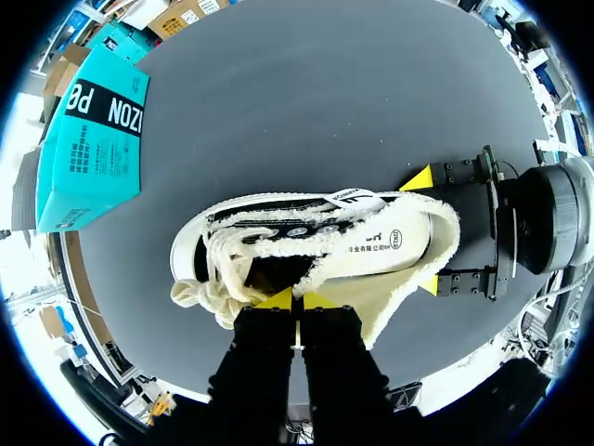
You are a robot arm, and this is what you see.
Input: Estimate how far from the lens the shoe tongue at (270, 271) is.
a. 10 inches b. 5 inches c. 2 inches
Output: b. 5 inches
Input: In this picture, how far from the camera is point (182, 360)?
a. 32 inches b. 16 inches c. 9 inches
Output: c. 9 inches
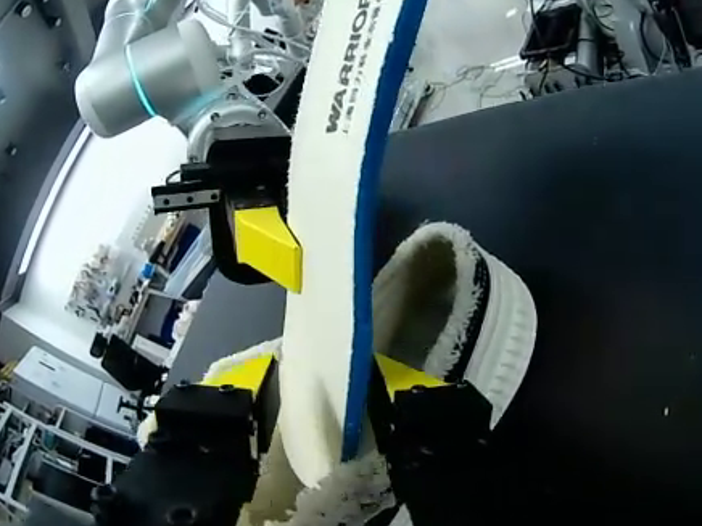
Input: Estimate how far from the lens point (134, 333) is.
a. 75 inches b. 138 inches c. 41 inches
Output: b. 138 inches
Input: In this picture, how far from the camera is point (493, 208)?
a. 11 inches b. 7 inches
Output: b. 7 inches
